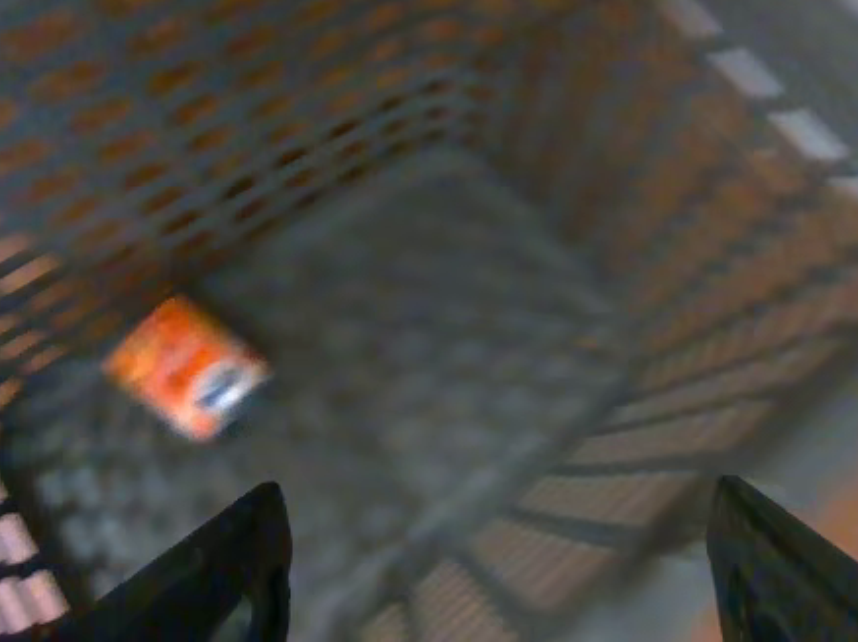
Prompt: If the camera pans left, does the grey slotted basket located at (x=574, y=199) leave the frame earlier or later than whatever is at the centre right now?
A: earlier B: later
Response: A

Prompt: Counting pixel columns from the left edge, does the orange packet located at (x=181, y=364) come after the middle column?
A: no B: yes
Response: A

